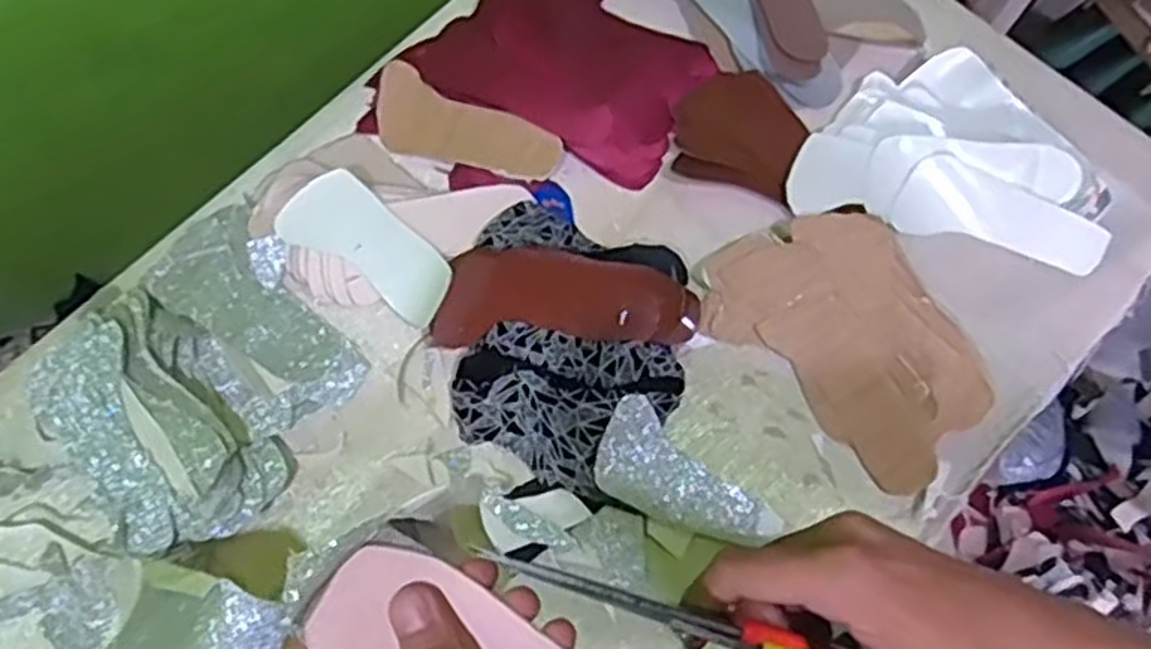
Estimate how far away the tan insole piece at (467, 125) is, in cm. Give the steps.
Endpoints: (376, 88), (552, 173)
Real size ≈ 16.7 cm
Apparent size = √((552 - 376)² + (173 - 88)²) = 195 px
Focal length ≈ 900 px
Depth = focal length · real size / apparent size = 900 · 16.7 / 195 = 77.1 cm
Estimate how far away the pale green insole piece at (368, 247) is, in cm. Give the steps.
Endpoints: (295, 192), (446, 292)
Real size ≈ 14.5 cm
Apparent size = √((446 - 295)² + (292 - 192)²) = 181 px
Depth = focal length · real size / apparent size = 900 · 14.5 / 181 = 72.1 cm
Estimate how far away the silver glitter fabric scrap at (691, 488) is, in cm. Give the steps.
Endpoints: (621, 400), (776, 537)
Real size ≈ 15.5 cm
Apparent size = √((776 - 621)² + (537 - 400)²) = 207 px
Depth = focal length · real size / apparent size = 900 · 15.5 / 207 = 67.4 cm
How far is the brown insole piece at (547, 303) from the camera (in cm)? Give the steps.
Endpoints: (440, 303), (698, 300)
Real size ≈ 19.9 cm
Apparent size = √((698 - 440)² + (303 - 300)²) = 258 px
Depth = focal length · real size / apparent size = 900 · 19.9 / 258 = 69.4 cm
